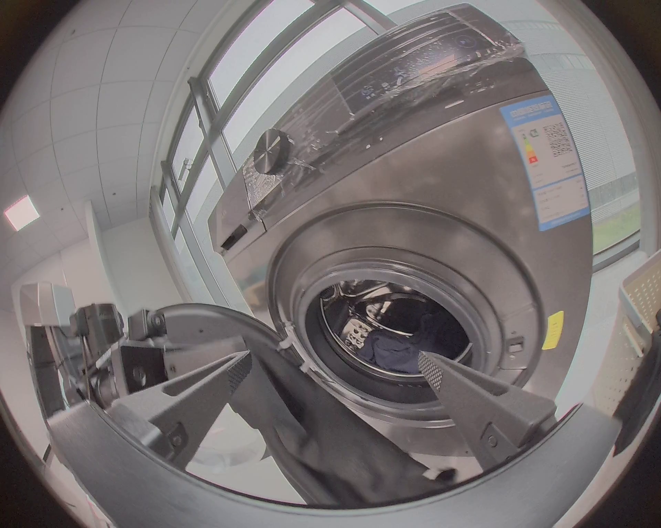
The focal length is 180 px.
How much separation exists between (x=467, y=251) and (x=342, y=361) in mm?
354

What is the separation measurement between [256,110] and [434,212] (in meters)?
1.559

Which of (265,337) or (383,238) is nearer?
(383,238)

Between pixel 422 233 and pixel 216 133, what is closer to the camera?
pixel 422 233

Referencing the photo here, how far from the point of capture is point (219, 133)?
124.8 cm

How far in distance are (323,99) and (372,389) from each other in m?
0.496

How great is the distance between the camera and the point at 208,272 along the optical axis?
227.2 centimetres

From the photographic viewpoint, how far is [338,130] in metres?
0.147

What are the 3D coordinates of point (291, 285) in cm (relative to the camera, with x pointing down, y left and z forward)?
(3.9, 6.8, 29.8)

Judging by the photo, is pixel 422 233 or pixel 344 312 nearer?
pixel 422 233

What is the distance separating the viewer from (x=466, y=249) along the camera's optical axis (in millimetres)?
144

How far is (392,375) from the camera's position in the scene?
0.356 m

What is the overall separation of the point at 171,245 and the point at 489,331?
392.2cm

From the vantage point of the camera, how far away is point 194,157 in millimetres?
1534

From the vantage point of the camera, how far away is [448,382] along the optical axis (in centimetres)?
6.8

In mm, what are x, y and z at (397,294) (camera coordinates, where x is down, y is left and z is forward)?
(94, -197, 514)

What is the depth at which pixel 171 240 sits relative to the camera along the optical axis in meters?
2.583

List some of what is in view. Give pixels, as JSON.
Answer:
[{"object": "cloth", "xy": [331, 440]}]
